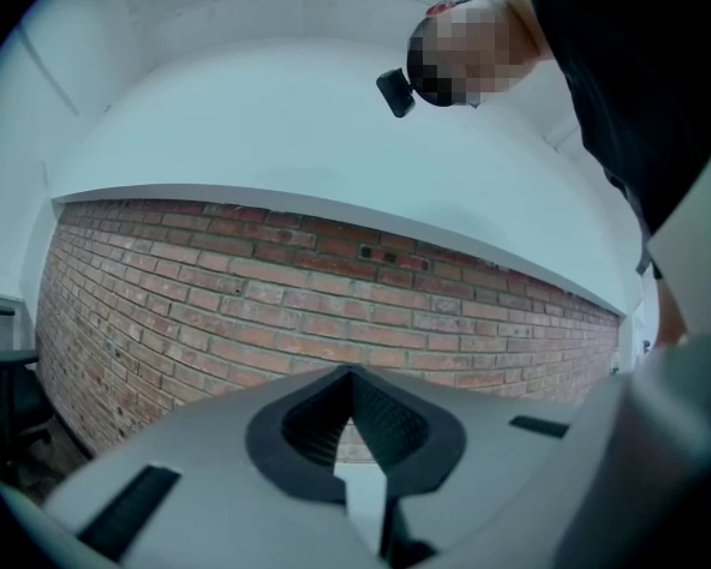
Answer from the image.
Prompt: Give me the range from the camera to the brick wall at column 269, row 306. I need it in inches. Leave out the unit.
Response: 18.1

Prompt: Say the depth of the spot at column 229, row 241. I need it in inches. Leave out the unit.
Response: 18.5

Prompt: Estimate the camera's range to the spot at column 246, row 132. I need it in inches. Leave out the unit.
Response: 15.2

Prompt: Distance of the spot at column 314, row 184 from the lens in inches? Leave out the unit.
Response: 15.2

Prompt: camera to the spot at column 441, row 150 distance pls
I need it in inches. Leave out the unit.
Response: 19.1

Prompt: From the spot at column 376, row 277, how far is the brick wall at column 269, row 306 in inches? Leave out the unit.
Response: 12.1

